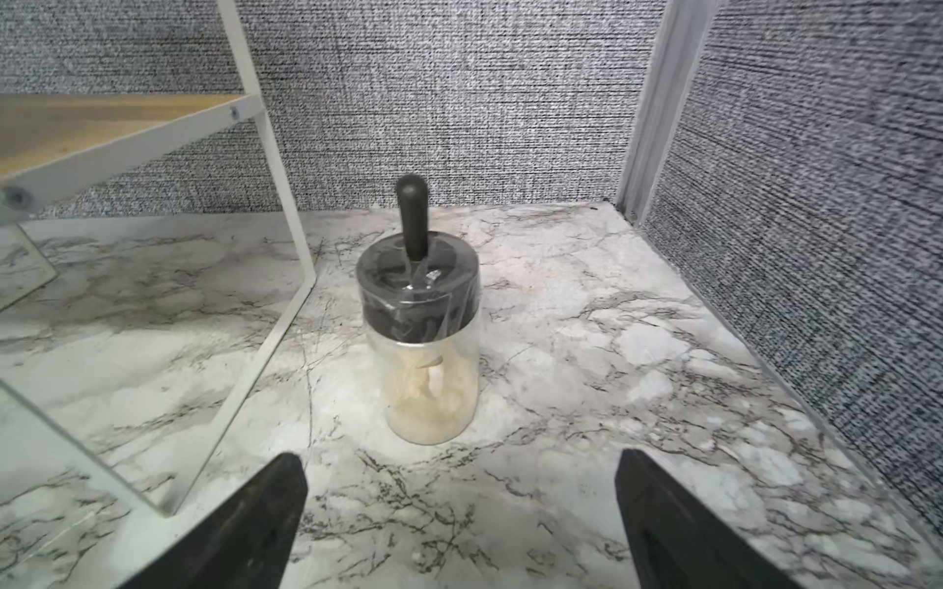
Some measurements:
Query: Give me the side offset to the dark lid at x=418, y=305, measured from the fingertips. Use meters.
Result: About 0.020 meters to the left, I think.
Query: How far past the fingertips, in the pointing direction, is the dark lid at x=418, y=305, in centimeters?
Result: The dark lid at x=418, y=305: 6.4 centimeters.
